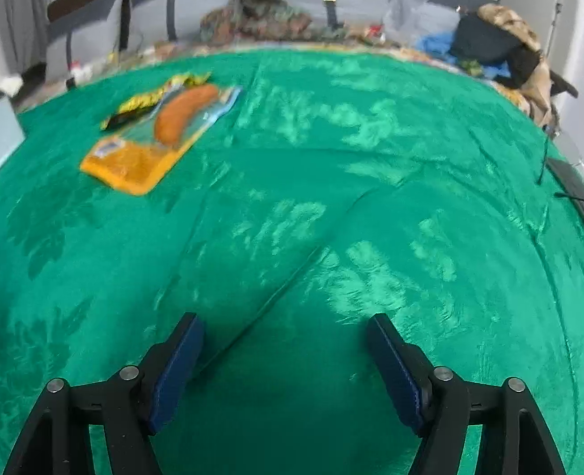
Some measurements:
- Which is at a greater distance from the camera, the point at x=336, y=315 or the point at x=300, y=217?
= point at x=300, y=217
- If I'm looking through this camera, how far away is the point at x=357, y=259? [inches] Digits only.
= 6
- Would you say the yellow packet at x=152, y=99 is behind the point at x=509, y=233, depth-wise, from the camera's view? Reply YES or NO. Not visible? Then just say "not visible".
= YES
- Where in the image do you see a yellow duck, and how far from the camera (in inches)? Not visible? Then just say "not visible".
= not visible
